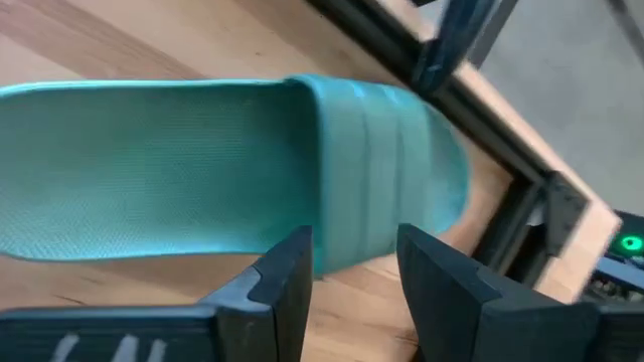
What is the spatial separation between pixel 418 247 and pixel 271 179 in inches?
4.42

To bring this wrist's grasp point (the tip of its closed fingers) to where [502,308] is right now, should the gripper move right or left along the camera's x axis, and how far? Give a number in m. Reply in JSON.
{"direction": "right", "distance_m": 0.020}

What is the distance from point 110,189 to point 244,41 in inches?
4.07

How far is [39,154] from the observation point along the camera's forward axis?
0.14 metres

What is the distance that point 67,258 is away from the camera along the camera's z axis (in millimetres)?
146

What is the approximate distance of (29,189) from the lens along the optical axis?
14.0 centimetres

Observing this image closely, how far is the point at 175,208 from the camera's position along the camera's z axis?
0.547 ft

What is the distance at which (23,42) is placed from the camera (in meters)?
0.15

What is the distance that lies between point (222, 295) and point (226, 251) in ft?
0.39

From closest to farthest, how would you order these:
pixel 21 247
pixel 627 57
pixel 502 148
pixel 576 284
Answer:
pixel 21 247 → pixel 502 148 → pixel 576 284 → pixel 627 57

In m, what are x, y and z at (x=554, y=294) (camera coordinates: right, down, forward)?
(0.239, 0.117, 0.341)

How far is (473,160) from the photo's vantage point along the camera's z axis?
26.6 cm

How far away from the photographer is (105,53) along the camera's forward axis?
158mm

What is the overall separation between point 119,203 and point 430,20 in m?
0.22

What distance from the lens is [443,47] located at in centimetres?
19.3

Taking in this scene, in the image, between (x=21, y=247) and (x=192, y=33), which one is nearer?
(x=21, y=247)

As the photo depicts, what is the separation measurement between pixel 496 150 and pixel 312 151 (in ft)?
0.53

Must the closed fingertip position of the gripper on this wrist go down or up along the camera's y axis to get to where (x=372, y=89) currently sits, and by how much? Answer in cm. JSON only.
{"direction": "up", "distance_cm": 6.7}

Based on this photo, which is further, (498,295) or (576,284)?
(576,284)

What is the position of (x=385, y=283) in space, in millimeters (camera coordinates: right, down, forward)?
(46, 79, 258)

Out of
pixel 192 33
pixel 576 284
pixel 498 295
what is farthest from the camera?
pixel 576 284

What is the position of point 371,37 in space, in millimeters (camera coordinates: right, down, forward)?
(28, -91, 206)

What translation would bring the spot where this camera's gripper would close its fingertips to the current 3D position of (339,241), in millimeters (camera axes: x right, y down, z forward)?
(-4, 11, 54)

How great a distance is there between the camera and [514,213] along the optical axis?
0.28 meters

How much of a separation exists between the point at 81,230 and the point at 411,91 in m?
0.21

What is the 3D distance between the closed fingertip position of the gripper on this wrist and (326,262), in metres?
0.06

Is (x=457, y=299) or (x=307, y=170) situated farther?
(x=307, y=170)
